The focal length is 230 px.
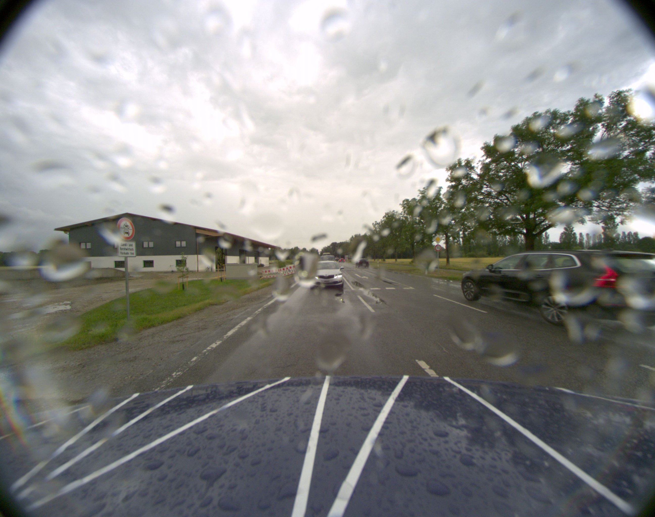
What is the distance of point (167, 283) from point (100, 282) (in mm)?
7432

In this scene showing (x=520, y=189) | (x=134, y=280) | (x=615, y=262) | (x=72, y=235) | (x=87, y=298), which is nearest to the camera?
(x=615, y=262)

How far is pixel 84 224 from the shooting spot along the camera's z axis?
4038 cm

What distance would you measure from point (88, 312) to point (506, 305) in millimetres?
15918

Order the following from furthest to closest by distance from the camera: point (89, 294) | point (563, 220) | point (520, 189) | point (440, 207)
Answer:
point (440, 207) > point (563, 220) > point (520, 189) > point (89, 294)

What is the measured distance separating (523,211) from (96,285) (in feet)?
113

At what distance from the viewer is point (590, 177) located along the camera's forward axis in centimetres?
1317

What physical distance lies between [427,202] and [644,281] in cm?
3118

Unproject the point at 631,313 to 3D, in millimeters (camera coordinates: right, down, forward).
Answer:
(4828, 843, 3666)

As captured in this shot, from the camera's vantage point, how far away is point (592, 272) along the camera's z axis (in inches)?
170

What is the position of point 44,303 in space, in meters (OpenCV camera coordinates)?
(-15.81, 2.33, 12.81)

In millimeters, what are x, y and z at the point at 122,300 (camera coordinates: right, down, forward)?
(-11460, 2183, 12809)

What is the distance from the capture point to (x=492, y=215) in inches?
818

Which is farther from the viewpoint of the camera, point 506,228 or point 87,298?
point 506,228

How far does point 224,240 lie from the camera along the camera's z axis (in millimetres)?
52786

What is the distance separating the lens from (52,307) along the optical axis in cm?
1149

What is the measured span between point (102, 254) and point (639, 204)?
6542cm

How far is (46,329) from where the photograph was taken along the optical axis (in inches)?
303

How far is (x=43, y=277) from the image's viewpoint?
87.8 feet

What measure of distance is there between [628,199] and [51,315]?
30767 millimetres

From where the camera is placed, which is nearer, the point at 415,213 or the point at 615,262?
the point at 615,262

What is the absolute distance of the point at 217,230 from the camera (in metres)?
40.1

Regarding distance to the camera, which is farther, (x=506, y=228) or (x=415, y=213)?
(x=415, y=213)
